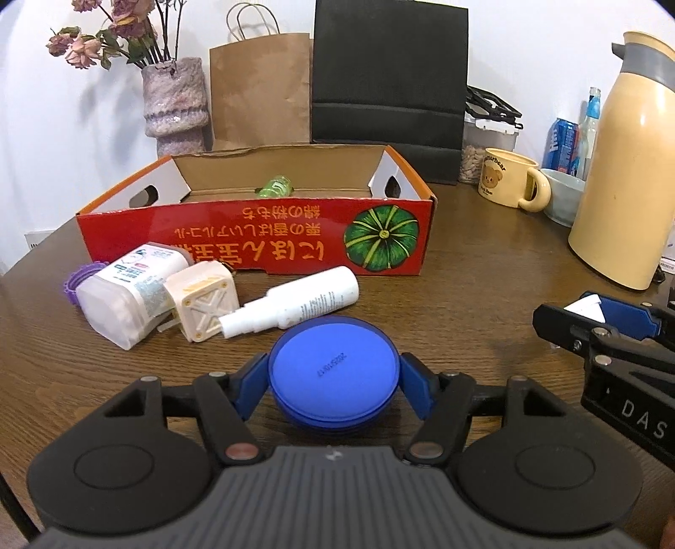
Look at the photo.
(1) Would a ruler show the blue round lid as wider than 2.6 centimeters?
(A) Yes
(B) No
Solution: A
